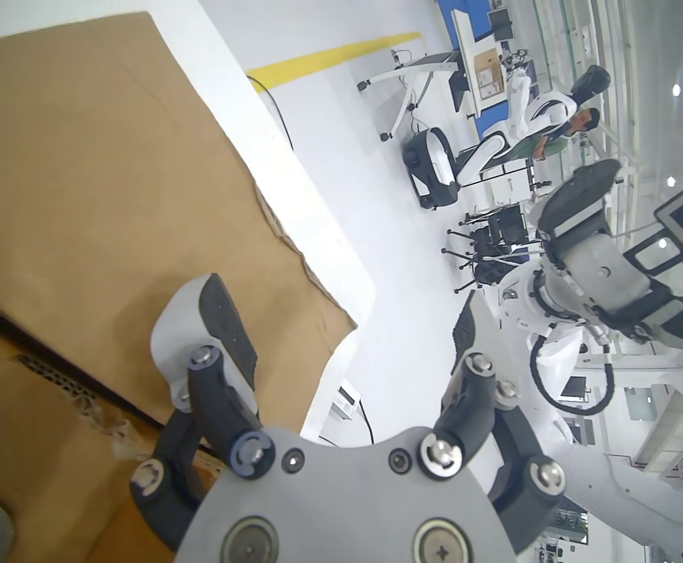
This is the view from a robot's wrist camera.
distant one of the spot at (459, 282), the spot at (137, 312) - The spot at (459, 282).
the spot at (363, 212) or the spot at (400, 519) nearer camera - The spot at (400, 519).
the spot at (550, 478) distance from viewpoint - 0.060 m.
